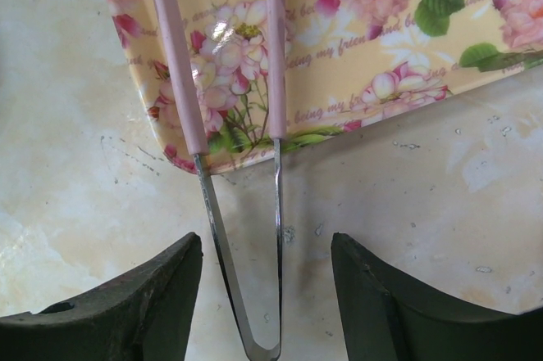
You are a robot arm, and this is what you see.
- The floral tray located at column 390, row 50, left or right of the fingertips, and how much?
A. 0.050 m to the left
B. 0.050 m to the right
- B.
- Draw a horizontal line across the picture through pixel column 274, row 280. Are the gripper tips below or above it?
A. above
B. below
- A.
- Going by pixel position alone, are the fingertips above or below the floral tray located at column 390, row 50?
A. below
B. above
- A.
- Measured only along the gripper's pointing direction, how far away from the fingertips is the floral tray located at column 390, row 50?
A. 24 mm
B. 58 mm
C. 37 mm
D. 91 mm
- B.
